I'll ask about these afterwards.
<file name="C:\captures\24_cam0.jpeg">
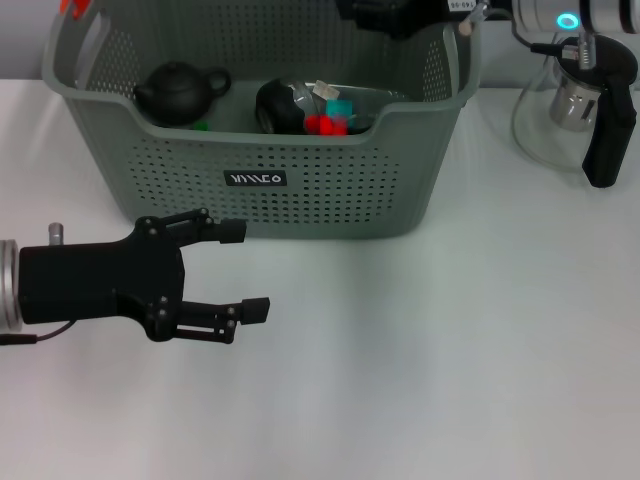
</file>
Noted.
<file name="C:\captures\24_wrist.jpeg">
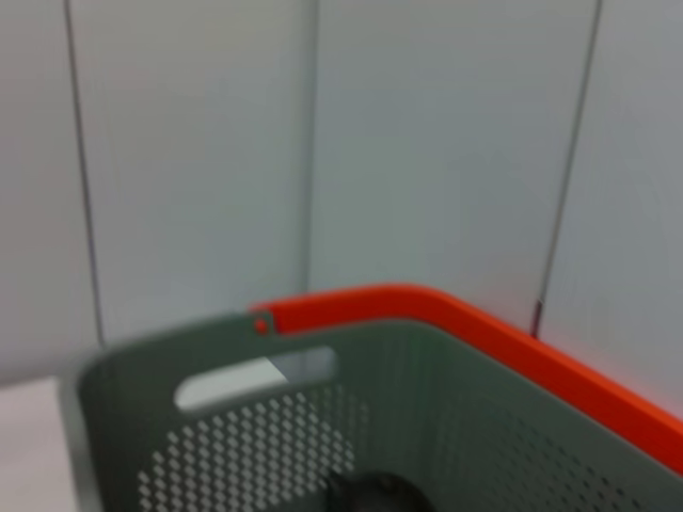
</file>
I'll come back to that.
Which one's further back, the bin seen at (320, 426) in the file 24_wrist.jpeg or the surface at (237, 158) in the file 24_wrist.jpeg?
surface at (237, 158) in the file 24_wrist.jpeg
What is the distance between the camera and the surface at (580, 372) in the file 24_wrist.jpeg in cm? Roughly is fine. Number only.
38
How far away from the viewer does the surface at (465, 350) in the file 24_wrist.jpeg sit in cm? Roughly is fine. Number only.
45
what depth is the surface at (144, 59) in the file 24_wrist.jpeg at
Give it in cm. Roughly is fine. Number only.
60
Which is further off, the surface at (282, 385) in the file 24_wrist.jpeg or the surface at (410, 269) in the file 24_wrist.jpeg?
surface at (410, 269) in the file 24_wrist.jpeg
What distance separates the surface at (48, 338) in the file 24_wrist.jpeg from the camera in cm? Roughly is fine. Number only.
66
